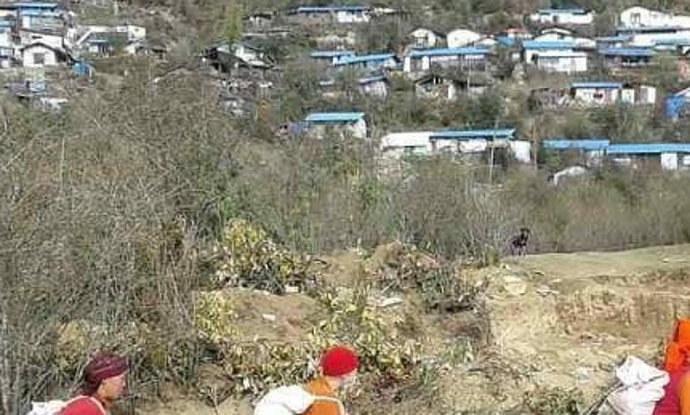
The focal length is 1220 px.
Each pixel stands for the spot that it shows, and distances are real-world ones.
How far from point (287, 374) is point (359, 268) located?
311 cm

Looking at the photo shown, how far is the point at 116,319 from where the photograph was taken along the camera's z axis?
941 cm

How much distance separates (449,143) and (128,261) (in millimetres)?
22593

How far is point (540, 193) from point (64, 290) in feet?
66.1

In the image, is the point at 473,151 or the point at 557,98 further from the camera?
the point at 557,98

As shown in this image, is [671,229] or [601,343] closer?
[601,343]

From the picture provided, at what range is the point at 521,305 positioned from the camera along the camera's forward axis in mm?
12495

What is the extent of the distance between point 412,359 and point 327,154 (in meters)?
10.4

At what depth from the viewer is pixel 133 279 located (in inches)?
382

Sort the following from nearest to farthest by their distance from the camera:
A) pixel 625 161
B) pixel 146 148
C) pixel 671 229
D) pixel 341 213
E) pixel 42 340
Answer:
pixel 42 340 < pixel 146 148 < pixel 341 213 < pixel 671 229 < pixel 625 161

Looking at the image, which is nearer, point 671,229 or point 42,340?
point 42,340

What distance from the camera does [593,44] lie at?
48659 millimetres

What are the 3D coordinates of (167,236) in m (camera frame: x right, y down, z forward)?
(-1.45, 0.24, 10.40)

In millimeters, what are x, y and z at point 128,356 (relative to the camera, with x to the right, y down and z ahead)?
(-1617, 1131, 9524)

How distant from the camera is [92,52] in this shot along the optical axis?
47762 mm

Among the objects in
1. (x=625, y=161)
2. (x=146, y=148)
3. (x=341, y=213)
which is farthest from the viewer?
(x=625, y=161)

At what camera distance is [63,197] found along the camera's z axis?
8.38 metres

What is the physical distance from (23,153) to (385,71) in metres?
38.2

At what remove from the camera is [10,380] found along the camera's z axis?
818cm

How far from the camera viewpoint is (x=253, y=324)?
424 inches

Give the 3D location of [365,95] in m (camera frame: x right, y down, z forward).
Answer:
(0.76, -3.90, 43.02)

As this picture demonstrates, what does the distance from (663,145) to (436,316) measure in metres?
24.7

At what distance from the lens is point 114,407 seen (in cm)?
950
